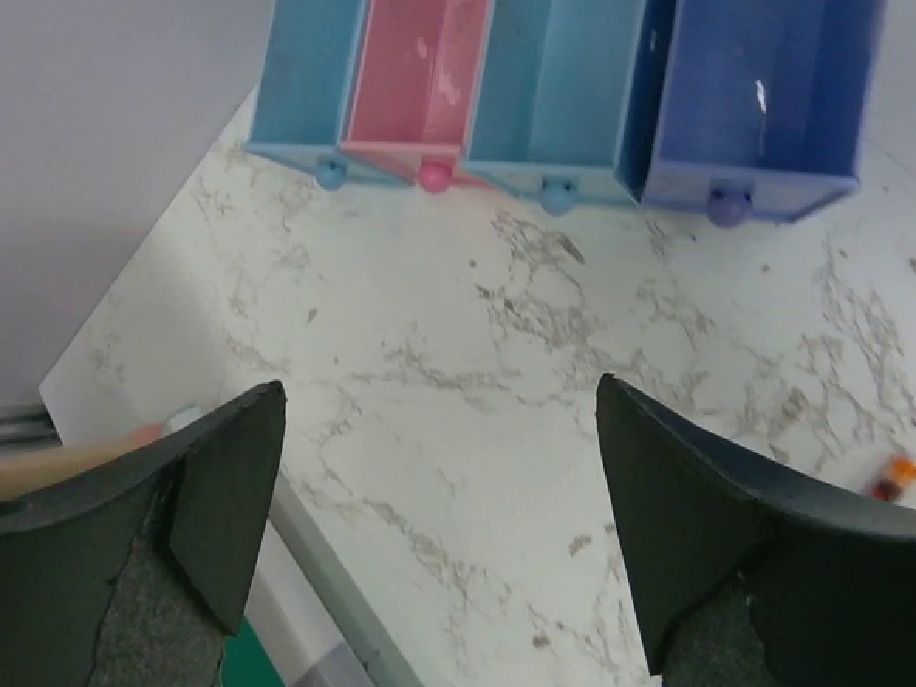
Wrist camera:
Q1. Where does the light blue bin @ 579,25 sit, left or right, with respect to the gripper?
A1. right

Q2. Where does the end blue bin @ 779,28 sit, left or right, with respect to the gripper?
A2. right

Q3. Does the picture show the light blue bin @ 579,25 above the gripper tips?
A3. yep

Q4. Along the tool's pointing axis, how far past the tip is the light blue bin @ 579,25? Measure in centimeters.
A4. around 26.3 centimeters

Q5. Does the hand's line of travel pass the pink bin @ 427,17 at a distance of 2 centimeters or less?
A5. nope

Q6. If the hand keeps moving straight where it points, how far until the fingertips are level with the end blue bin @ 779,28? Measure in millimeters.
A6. around 217 millimeters

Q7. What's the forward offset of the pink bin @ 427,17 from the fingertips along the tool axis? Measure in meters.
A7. around 0.294 meters

